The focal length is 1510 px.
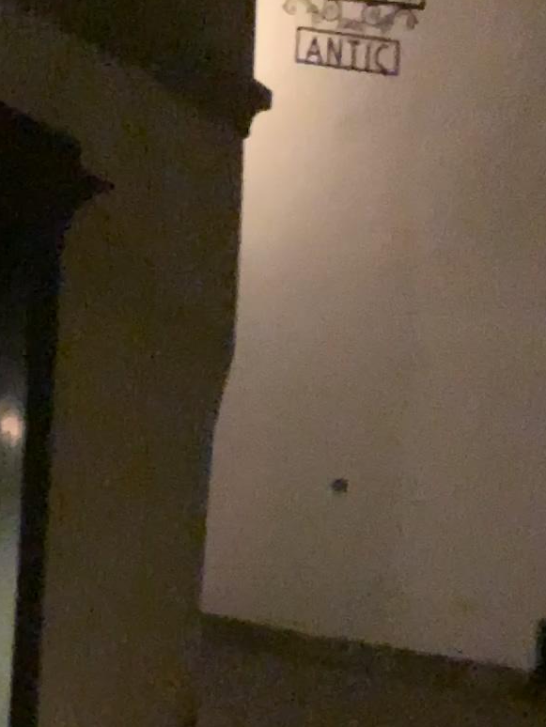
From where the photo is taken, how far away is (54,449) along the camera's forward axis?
4732mm

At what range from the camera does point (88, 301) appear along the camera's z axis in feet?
15.9

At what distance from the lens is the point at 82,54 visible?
4.83m

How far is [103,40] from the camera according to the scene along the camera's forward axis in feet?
16.3
